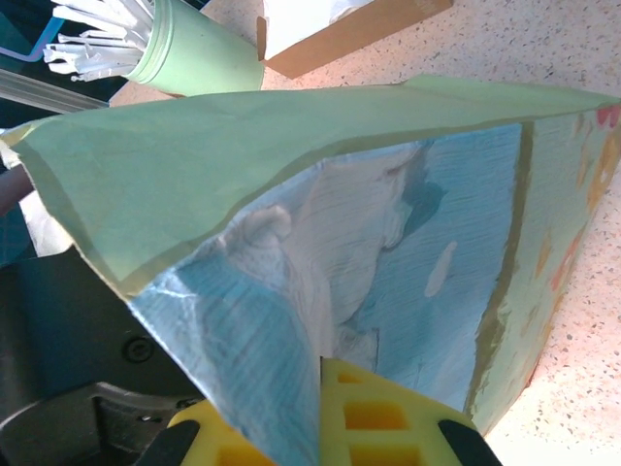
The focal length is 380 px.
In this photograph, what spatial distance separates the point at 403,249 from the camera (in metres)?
0.11

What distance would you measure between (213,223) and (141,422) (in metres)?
0.06

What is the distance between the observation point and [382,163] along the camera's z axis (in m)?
0.10

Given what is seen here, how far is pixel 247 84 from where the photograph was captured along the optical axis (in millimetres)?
503

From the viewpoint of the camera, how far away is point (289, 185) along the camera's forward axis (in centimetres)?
7.3

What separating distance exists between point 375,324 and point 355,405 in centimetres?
4.7

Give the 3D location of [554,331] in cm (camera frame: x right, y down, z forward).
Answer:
(18.4, 7.2, 28.5)

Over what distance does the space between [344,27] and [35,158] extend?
368mm

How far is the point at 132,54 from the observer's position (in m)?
0.45

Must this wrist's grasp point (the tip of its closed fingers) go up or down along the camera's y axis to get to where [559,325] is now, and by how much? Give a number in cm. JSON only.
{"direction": "down", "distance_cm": 3.2}

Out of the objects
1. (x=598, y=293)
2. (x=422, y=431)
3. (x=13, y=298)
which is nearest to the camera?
(x=422, y=431)

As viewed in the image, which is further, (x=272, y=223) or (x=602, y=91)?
(x=602, y=91)

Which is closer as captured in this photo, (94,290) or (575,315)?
(94,290)

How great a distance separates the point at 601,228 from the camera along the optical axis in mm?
271

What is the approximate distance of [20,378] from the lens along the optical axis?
0.241 feet

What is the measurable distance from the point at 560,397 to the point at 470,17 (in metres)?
0.33

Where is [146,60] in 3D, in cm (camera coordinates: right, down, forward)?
(-18.2, -19.3, 41.2)

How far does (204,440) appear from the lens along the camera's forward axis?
0.191ft

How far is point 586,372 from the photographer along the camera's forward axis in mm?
271

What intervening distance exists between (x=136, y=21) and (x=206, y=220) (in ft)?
1.37

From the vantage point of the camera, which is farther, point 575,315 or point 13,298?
point 575,315

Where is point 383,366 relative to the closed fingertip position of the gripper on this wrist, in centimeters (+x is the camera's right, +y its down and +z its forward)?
(2.2, 0.8, 3.1)

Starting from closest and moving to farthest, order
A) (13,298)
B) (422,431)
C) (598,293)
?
(422,431)
(13,298)
(598,293)

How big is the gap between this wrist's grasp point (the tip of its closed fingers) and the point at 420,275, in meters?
0.05

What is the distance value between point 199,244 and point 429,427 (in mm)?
47

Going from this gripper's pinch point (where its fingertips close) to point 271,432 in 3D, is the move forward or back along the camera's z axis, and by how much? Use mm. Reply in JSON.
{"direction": "back", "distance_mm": 36}

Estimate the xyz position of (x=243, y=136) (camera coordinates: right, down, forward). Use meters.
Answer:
(-0.017, -0.025, 0.096)
